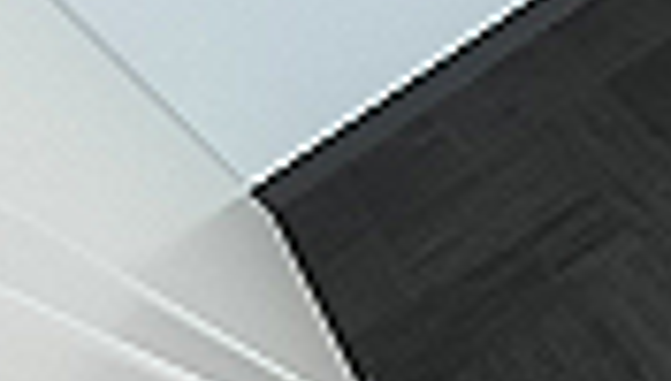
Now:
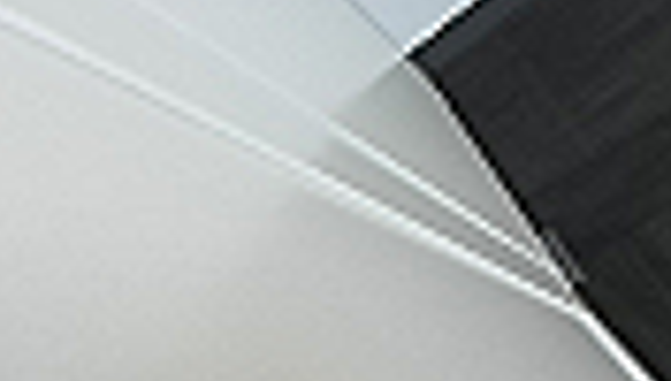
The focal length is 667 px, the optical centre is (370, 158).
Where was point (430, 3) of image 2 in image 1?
[280, 142]
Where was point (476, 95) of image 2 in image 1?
[314, 234]
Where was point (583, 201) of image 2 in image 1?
[401, 349]
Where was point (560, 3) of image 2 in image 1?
[398, 154]
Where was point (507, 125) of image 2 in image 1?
[338, 267]
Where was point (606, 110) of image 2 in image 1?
[429, 258]
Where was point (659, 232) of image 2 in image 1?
out of view
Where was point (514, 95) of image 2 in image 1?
[348, 237]
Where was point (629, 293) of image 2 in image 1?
out of view
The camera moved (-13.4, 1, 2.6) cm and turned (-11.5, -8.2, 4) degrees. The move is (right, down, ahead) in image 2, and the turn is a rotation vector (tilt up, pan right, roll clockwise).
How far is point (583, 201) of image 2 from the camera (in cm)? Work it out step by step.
Match in image 1: (401, 349)
Lens distortion: small
Corrected for the turn = (401, 349) rotated by (11.5, 8.2, -4) degrees = (504, 206)
Disparity in x = 504 - 583 = -79 px
Pixels from centre = 504 - 370 = 134 px
Depth = (focal length * move right - pixels from centre * move ahead) / disparity = (667 * (-13.4) - 134 * 2.6) / (-79) = (-8937.8 - 348.4) / (-79) = -9286.2 / (-79) = 117.5 cm
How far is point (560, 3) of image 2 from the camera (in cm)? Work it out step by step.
Match in image 1: (398, 154)
Lens distortion: small
Corrected for the turn = (398, 154) rotated by (11.5, 8.2, -4) degrees = (492, 11)
Disparity in x = 492 - 560 = -68 px
Pixels from centre = 492 - 370 = 122 px
Depth = (focal length * move right - pixels from centre * move ahead) / disparity = (667 * (-13.4) - 122 * 2.6) / (-68) = (-8937.8 - 317.2) / (-68) = -9255 / (-68) = 136.1 cm
